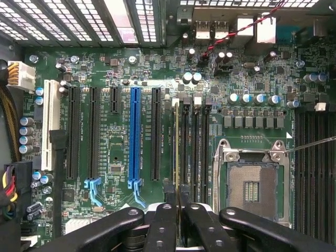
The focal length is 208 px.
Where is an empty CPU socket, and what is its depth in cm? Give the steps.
Pixel: (252, 184)
Edges: (228, 190), (277, 191)
Size in the image = √((277 − 228)² + (191 − 190)²) = 49 px
True size ≈ 4.9 cm
Depth = focal length × true size / size in the image = 208 × 4.9 / 49 = 20.8 cm
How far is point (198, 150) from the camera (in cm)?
20.5
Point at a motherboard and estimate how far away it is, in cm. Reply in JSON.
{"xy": [115, 67], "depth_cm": 20.9}
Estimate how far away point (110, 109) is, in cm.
19.8
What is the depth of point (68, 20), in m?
0.16
